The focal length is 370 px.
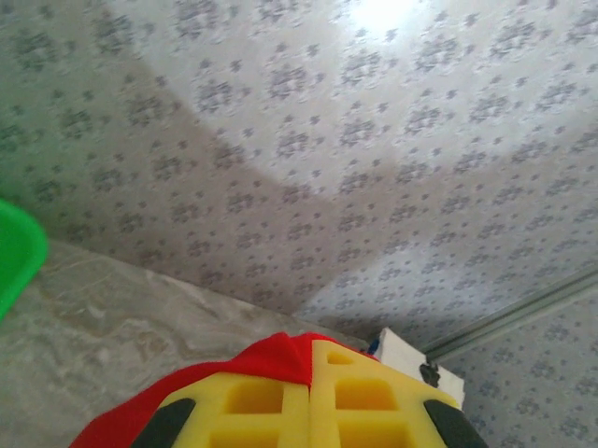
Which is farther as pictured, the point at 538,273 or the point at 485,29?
the point at 538,273

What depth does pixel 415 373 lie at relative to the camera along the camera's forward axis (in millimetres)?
782

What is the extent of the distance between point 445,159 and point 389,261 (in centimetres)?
24.2

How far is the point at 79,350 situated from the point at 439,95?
23.24 inches

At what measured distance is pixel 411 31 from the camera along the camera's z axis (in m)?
0.395

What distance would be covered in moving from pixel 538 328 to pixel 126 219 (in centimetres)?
88.9

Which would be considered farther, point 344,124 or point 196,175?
point 196,175

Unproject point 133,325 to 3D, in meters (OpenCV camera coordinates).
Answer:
(-0.269, 0.159, 0.576)

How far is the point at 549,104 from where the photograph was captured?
0.476 metres

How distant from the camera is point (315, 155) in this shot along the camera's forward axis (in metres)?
0.504

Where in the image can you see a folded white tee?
(404,352)

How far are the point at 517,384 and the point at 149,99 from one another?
0.924m

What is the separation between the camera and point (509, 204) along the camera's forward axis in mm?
612

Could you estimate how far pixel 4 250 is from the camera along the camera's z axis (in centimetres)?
46.8

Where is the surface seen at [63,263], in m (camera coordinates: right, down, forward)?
(-0.371, 0.060, 0.560)

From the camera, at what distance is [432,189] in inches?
22.54

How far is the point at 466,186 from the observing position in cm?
57.2

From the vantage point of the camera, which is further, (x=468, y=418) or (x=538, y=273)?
(x=468, y=418)
